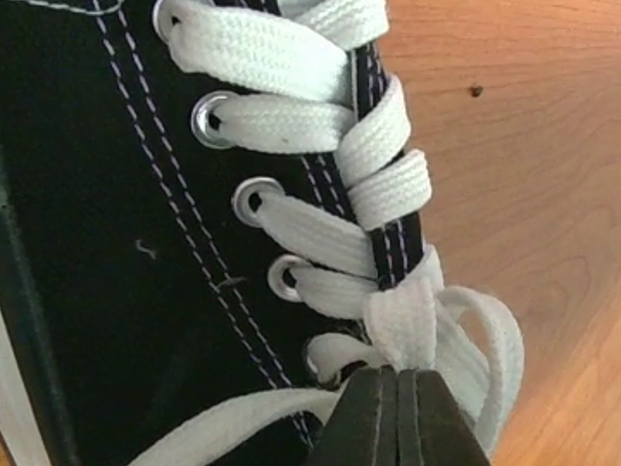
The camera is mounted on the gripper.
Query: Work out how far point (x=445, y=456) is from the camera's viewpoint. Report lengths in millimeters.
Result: 69 mm
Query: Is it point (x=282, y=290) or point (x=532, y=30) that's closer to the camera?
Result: Point (x=282, y=290)
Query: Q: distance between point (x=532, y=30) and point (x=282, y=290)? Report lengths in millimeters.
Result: 193 mm
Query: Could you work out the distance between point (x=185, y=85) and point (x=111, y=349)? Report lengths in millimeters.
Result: 41 mm
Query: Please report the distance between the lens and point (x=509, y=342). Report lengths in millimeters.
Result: 108 mm
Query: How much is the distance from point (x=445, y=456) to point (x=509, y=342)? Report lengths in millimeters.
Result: 43 mm
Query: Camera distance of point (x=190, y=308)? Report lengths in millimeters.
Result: 115 mm
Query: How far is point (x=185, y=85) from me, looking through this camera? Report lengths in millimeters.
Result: 105 mm
